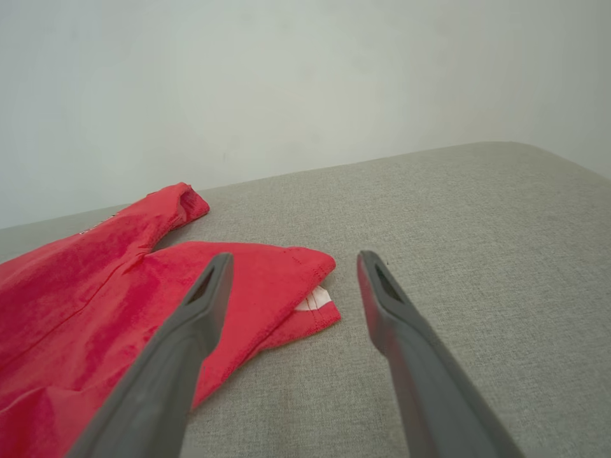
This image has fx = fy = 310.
- How far is the spot at (416, 322) from me, looking through this camera?
1: 30.9 cm
2: 7.9 cm
3: 4.0 cm
4: 15.7 cm
- 2: 7.9 cm
- How far away does the spot at (161, 146) sit from the point where this was shot?
1: 29.8 cm
2: 250.4 cm
3: 123.1 cm
4: 60.6 cm
- 4: 60.6 cm
- Please tell me whether the spot at (351, 275) or the spot at (387, 69) is farther from the camera.
1: the spot at (387, 69)
2: the spot at (351, 275)
- 1: the spot at (387, 69)
- Quick one: depth of the spot at (482, 232)?
1: 26.0 cm
2: 16.7 cm
- 1: 26.0 cm
- Depth reading at the spot at (212, 119)?
1: 11.7 cm
2: 58.6 cm
3: 20.0 cm
4: 34.2 cm
- 2: 58.6 cm
- How far is the spot at (293, 271) from where the picture was taken?
1: 13.1 cm
2: 21.7 cm
- 2: 21.7 cm
